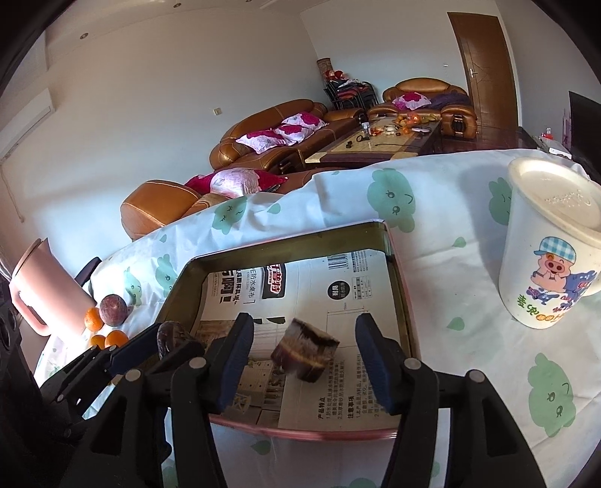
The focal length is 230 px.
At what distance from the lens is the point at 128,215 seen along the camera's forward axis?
3.919ft

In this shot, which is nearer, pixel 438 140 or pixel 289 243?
pixel 289 243

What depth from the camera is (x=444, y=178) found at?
0.178 m

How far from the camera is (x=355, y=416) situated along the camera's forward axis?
11.3cm

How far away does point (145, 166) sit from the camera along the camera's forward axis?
180.4 centimetres

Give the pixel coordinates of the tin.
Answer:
(398, 293)

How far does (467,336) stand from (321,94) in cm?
446.1

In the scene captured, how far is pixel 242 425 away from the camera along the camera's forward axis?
8.9 cm

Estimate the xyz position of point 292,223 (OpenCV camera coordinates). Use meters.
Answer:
(-0.010, -0.033, 0.217)

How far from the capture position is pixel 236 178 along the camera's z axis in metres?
1.245

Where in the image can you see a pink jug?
[45,289]

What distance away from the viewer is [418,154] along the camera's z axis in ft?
3.726

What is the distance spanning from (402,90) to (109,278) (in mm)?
3955

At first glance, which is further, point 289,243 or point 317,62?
point 317,62

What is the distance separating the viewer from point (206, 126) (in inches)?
86.32

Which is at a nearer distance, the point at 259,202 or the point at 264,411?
the point at 264,411

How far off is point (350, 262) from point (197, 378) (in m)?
0.164

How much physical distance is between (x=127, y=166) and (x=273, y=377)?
248.7 centimetres

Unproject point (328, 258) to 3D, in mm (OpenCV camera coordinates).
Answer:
(23, 0, 209)

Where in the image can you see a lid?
(562,194)
